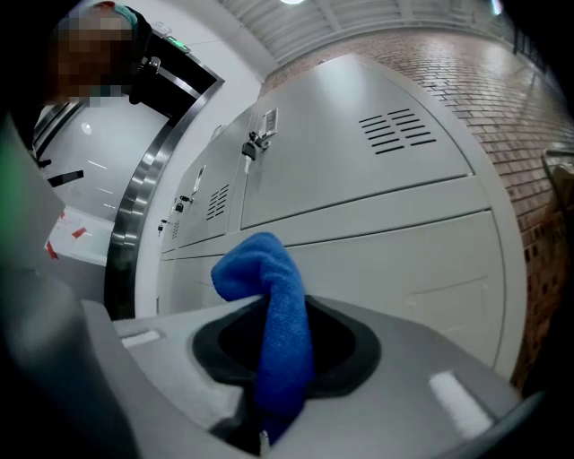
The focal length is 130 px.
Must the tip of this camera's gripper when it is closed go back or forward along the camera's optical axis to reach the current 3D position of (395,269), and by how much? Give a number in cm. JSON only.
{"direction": "back", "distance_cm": 2.4}

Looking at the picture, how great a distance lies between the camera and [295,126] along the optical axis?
0.612ft

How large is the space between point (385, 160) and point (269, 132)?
20.9cm

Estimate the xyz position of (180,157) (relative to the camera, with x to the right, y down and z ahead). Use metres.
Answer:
(-0.657, -0.440, 0.646)

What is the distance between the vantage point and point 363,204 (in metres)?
0.105

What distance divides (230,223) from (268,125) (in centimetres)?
21.0

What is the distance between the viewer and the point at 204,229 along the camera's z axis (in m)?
0.255

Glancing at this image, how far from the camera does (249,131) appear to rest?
0.282 metres

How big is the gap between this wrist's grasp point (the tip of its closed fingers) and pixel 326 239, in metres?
0.060

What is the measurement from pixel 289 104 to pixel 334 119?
0.156 meters

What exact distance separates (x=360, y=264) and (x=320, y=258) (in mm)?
34

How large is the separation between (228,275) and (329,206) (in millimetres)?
113

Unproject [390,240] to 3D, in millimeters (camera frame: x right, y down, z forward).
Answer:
(78, 9, 88)

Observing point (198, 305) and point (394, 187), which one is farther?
point (198, 305)

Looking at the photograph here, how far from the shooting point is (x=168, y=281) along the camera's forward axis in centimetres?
33.6

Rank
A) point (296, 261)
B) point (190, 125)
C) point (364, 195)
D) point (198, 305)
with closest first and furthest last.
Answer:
point (364, 195) → point (296, 261) → point (198, 305) → point (190, 125)

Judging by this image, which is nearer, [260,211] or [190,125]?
[260,211]

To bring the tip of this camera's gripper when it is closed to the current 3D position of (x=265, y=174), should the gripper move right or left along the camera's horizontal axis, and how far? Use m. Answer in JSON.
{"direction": "left", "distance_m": 0.027}

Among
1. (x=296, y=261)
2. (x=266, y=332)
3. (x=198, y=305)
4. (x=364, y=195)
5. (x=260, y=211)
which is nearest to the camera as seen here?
(x=266, y=332)

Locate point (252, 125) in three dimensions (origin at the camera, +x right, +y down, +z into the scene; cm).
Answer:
(-8.8, -25.5, 28.3)

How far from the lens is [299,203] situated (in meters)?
0.144

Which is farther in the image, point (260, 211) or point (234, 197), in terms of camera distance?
point (234, 197)

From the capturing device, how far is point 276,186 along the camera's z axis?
172 mm

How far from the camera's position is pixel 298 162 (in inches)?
6.31

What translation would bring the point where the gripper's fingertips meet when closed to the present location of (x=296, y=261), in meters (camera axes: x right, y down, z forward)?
(0.015, -0.022, 0.021)

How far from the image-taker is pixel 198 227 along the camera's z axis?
0.275 m
